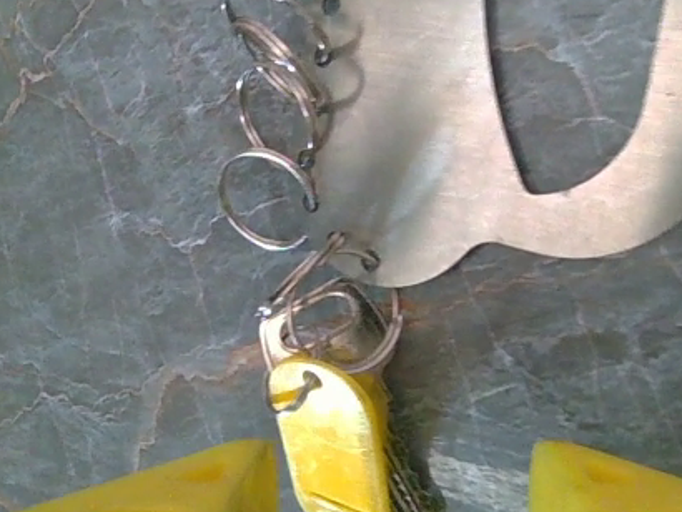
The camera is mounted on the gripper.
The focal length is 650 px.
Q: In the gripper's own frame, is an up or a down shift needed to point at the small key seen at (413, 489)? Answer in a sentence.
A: In the tool frame, pointing straight at the small key seen at (413, 489) requires the gripper to move down.
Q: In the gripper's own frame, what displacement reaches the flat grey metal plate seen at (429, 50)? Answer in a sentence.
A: You'd move 5 millimeters to the right, 49 millimeters up and 53 millimeters forward.
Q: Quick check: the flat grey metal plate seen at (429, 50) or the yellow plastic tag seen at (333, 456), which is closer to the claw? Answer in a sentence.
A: Pretty sure it's the yellow plastic tag.
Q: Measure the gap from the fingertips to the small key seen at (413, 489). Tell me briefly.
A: About 35 millimeters.
